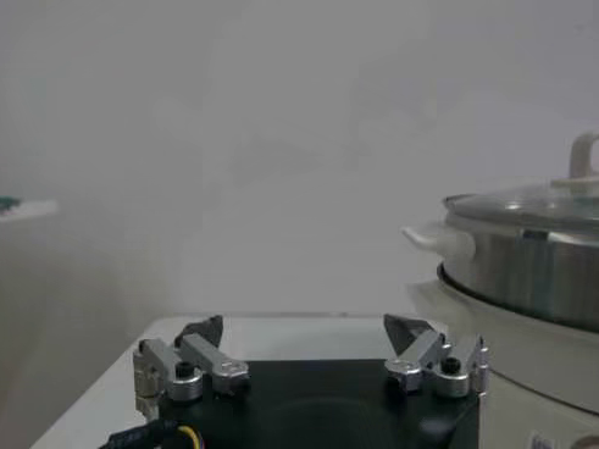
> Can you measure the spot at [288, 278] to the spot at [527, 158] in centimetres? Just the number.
43.2
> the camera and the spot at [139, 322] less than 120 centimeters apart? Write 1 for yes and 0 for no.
1
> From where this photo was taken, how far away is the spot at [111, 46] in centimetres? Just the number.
63.2
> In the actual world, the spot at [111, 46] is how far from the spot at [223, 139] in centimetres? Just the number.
23.3
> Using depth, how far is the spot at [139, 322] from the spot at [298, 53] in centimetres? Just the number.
52.8
